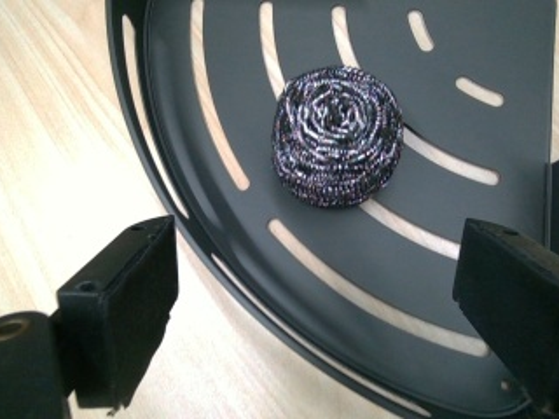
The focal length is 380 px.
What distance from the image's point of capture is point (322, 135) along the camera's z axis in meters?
0.155

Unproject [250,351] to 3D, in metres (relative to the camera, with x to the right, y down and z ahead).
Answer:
(-0.014, 0.069, 0.183)

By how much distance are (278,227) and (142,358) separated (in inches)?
4.69

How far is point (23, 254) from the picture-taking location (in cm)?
20.5

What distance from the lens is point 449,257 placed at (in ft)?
0.585

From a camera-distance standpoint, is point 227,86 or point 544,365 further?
point 227,86

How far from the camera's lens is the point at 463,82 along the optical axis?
0.191 meters

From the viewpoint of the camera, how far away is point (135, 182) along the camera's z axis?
0.669 feet

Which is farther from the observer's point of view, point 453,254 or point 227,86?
point 227,86

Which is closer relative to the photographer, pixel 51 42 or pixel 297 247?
pixel 297 247

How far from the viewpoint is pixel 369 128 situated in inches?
6.08

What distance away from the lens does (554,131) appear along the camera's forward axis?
18.3 cm

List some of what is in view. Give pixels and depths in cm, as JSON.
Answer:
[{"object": "ball", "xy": [338, 133], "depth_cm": 15.4}]

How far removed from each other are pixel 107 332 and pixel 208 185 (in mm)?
136

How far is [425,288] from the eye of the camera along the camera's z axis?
6.98 inches

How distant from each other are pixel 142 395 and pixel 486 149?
0.208 m

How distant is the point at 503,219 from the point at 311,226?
90 mm

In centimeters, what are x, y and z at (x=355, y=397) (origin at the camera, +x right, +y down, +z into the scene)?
(3.5, 8.7, 17.5)
